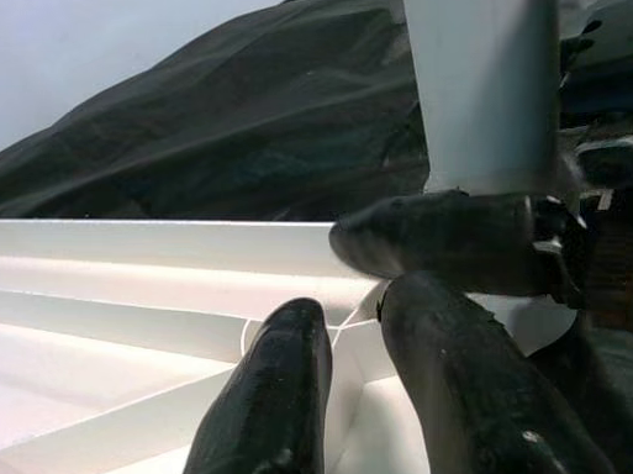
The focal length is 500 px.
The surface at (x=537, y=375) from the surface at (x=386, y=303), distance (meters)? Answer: Approximately 0.048 m.
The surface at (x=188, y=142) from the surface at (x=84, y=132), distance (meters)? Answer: Approximately 0.116 m.
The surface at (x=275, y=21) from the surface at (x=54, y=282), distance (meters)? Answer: Approximately 0.304 m.
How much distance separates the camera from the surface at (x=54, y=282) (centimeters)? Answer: Approximately 24.8 cm.
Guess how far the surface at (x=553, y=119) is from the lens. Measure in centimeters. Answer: Approximately 10.7 cm.
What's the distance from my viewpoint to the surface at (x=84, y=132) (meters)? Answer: Approximately 0.389 m.
